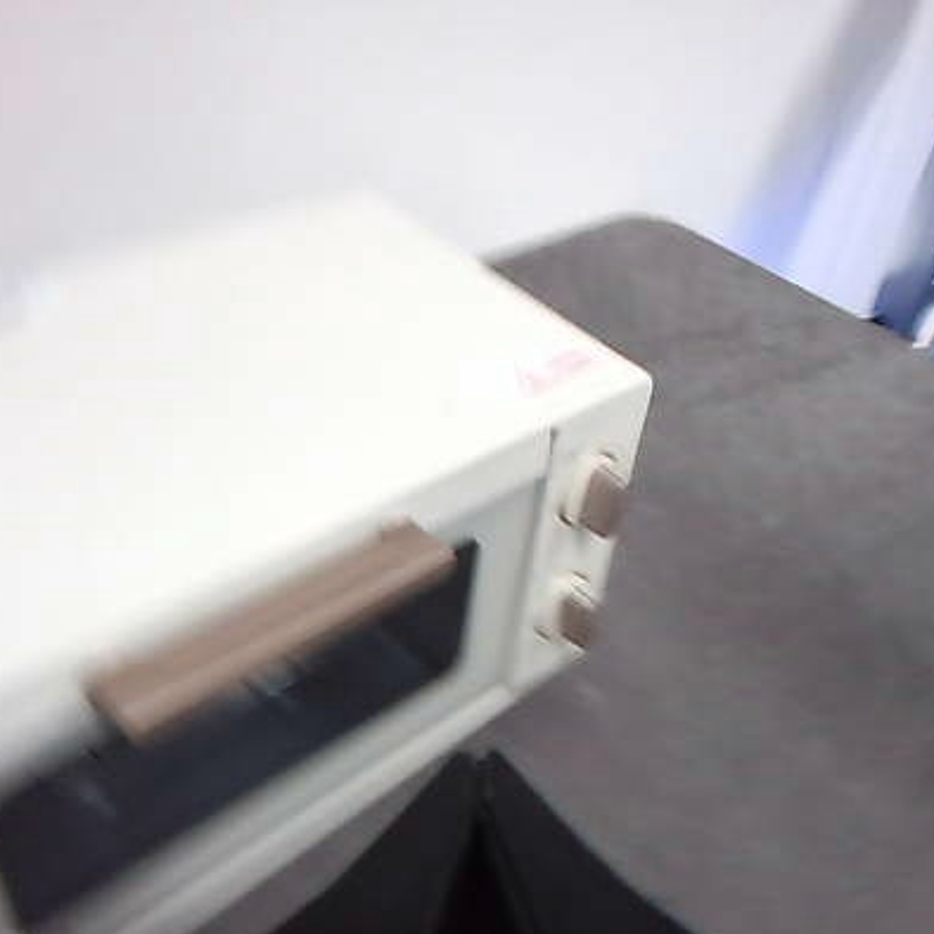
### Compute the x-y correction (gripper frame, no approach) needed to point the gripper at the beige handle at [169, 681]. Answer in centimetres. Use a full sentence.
To center the beige handle at [169, 681] on the tool axis, the gripper moves 9.7 centimetres to the left and 8.0 centimetres down.

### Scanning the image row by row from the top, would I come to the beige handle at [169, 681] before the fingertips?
Yes.

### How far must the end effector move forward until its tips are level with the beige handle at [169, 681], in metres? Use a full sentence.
The fingertips would draw level with the beige handle at [169, 681] after a forward move of 0.200 metres.

